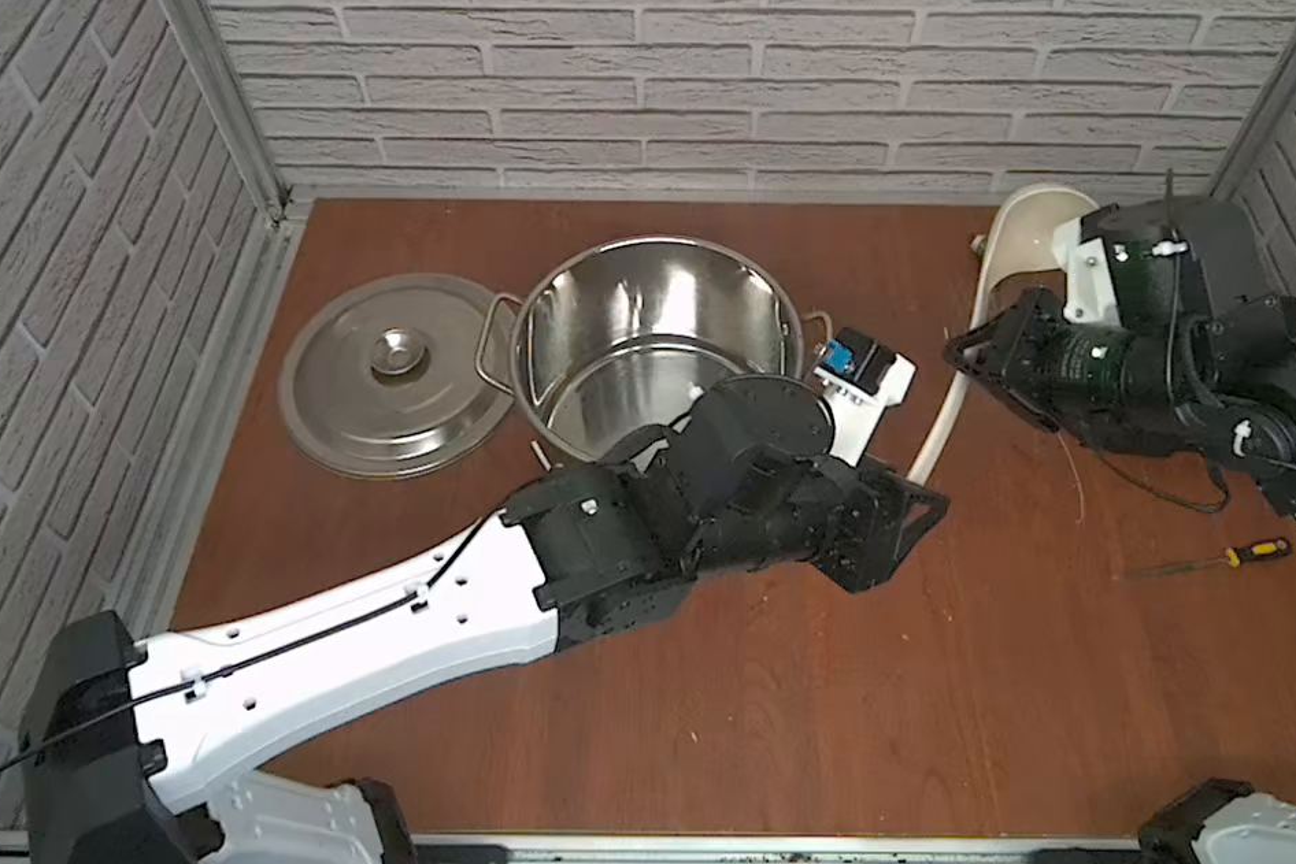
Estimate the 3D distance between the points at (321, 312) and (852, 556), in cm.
75.3
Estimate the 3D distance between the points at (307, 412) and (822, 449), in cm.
69.9
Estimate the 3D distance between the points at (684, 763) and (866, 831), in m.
0.154
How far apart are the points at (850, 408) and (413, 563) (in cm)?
26.3
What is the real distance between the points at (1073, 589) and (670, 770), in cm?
40.4
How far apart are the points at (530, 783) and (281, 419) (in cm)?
45.3
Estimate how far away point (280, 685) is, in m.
0.428
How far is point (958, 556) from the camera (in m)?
0.939
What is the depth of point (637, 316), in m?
0.950
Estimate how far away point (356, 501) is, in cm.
97.3
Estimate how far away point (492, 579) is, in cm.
47.4
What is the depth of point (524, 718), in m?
0.847
